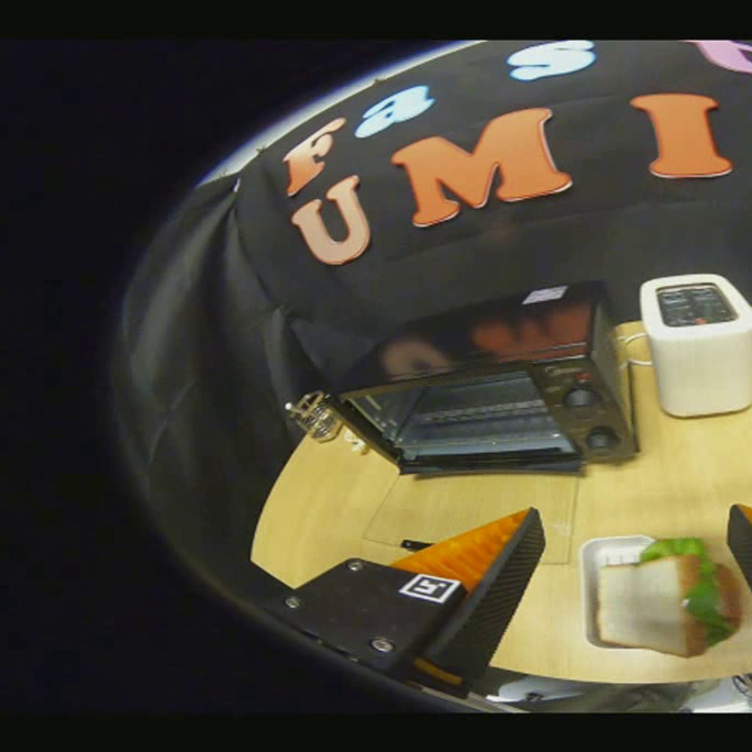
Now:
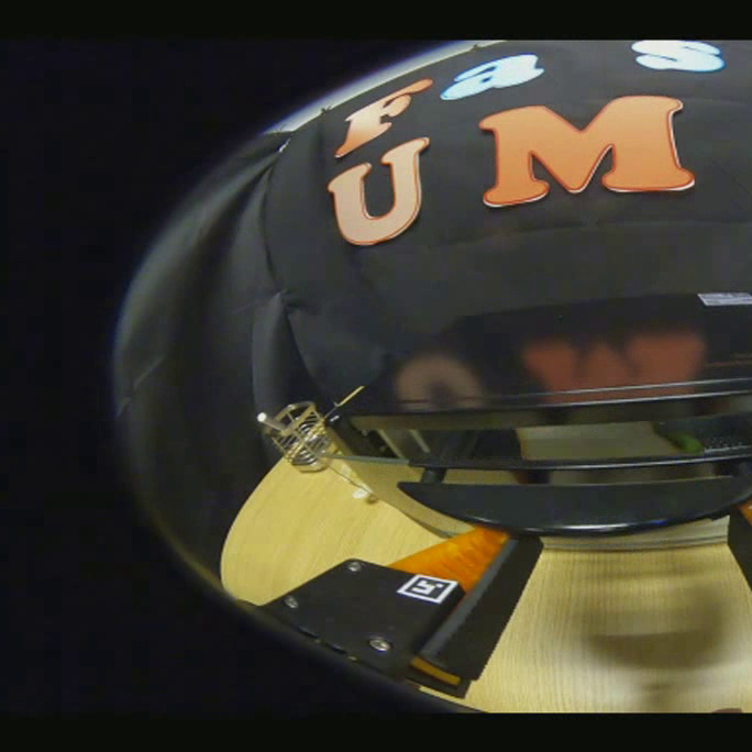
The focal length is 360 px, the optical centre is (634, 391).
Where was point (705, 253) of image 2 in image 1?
[594, 239]
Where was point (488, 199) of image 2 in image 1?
[417, 221]
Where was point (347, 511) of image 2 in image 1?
[348, 465]
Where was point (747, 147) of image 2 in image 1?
[617, 140]
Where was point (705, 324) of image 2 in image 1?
[509, 325]
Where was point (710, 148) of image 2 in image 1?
[583, 148]
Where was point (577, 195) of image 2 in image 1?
[481, 208]
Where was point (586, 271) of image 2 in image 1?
[503, 266]
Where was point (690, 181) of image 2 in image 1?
[568, 182]
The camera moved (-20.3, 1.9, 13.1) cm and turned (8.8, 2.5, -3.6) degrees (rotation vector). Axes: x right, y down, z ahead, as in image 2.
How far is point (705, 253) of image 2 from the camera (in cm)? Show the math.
Match in image 1: (594, 239)
Lens distortion: too large to triangulate
Depth by eye ≈ 54.1 cm
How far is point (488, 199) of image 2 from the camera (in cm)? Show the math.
Match in image 1: (417, 221)
Lens distortion: too large to triangulate
Depth by eye ≈ 47.2 cm
